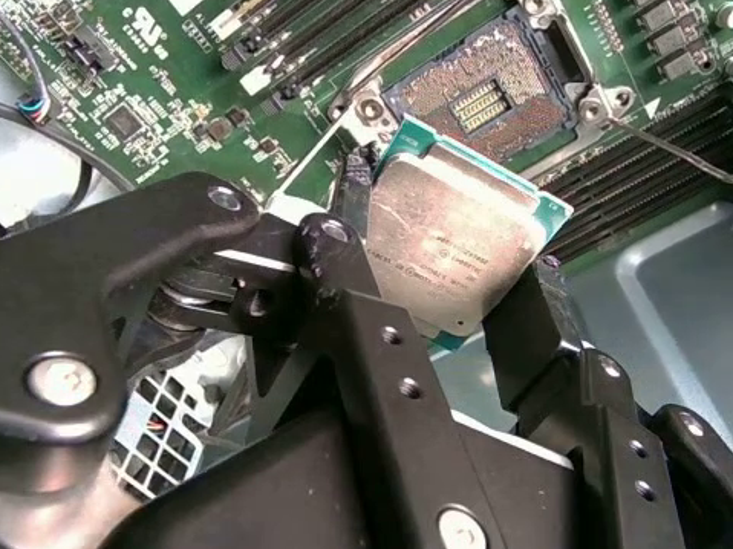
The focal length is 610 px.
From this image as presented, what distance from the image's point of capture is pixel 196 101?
0.783 ft

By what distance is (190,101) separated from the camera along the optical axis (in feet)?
0.783

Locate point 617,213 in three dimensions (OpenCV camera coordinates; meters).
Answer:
(0.107, -0.026, 0.253)

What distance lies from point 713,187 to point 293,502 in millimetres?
243

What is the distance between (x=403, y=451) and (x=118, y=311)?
4.4 centimetres

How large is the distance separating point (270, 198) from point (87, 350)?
7.54 inches

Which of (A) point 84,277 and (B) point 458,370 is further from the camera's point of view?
(B) point 458,370

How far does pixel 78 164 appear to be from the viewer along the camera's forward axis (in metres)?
0.266

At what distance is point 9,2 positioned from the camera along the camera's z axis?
0.730 feet

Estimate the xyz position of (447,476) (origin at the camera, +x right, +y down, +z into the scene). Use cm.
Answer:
(0.9, 2.4, 7.0)

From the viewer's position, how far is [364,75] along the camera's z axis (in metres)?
0.227

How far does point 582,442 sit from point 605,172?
0.172 metres

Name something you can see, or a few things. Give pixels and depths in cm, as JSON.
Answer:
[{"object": "thin locking lever", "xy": [700, 164], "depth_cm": 23.8}, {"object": "cpu", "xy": [439, 224], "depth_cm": 14.0}]

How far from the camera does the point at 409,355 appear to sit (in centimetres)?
8.7

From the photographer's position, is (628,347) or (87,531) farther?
(628,347)

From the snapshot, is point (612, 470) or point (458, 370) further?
point (458, 370)

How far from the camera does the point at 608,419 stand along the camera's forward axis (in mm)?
98

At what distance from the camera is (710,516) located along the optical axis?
95 mm
